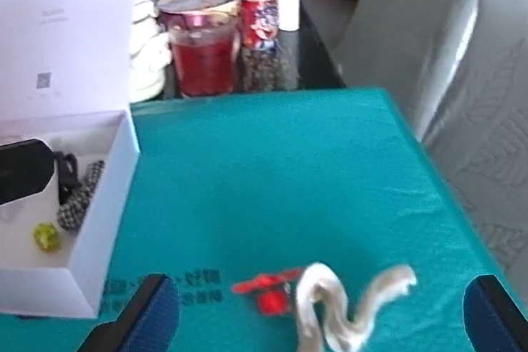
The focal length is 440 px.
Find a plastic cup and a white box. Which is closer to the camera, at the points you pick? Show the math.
Plastic cup: pixel (202, 51), depth ≈ 52.6 cm
White box: pixel (52, 80), depth ≈ 42.8 cm
Comparison: 42.8 < 52.6
Closer to the camera: white box
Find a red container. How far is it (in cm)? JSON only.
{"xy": [258, 6], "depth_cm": 68.1}
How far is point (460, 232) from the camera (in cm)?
37.1
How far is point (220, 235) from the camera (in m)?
0.38
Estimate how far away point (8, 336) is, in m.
0.27
